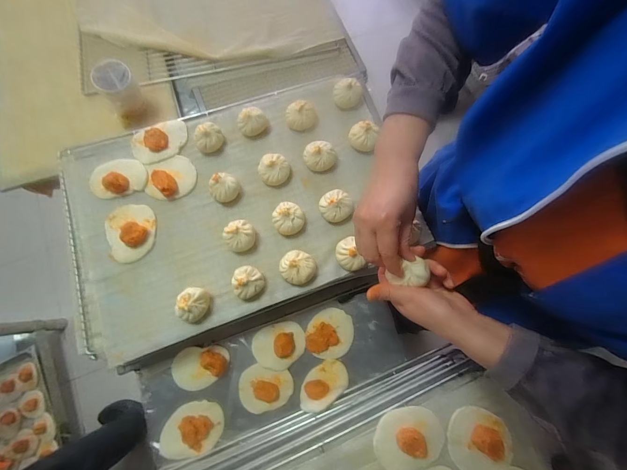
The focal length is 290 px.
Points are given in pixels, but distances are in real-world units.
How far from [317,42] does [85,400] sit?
1.591 metres

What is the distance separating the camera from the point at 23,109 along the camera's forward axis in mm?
623

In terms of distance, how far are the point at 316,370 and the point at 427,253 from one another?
1.021ft

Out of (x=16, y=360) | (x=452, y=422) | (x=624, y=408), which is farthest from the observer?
(x=16, y=360)

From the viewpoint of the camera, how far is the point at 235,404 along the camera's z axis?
1.820 ft

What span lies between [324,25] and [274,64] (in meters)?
0.154

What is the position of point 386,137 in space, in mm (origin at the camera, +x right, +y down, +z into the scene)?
(88, -118, 350)

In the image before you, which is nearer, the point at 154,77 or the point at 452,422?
the point at 452,422

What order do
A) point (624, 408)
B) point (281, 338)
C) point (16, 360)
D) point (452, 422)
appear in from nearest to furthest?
point (624, 408), point (452, 422), point (281, 338), point (16, 360)

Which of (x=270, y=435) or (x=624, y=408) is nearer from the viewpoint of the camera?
(x=624, y=408)

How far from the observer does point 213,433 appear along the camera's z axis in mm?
533

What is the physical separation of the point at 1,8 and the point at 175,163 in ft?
2.082

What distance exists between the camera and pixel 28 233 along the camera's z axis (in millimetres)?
1400

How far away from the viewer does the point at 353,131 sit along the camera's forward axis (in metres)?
0.559

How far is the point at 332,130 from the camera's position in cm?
59.1

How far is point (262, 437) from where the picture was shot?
0.506 meters

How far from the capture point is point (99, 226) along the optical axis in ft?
1.726

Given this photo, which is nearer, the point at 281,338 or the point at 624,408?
the point at 624,408

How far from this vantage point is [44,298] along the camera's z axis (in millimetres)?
1329

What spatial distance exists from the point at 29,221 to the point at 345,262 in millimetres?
1695

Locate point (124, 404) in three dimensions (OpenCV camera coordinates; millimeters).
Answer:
(-787, 707, 1210)

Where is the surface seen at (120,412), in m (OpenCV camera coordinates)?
(-0.784, 0.721, 1.179)

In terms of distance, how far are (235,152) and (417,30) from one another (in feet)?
1.215
